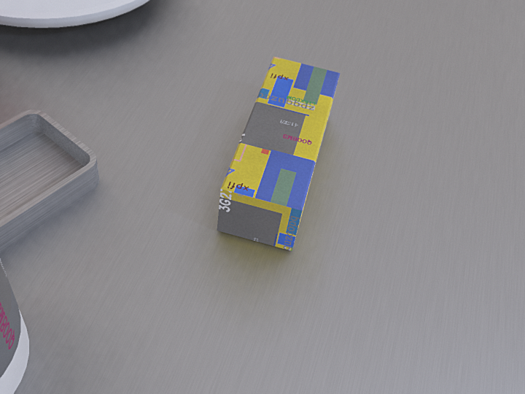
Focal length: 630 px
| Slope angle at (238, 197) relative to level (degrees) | 89 |
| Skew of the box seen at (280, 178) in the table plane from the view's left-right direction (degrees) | 76 |
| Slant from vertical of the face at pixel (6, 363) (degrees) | 1 |
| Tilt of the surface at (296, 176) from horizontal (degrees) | 0 |
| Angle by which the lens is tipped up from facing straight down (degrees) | 40 |
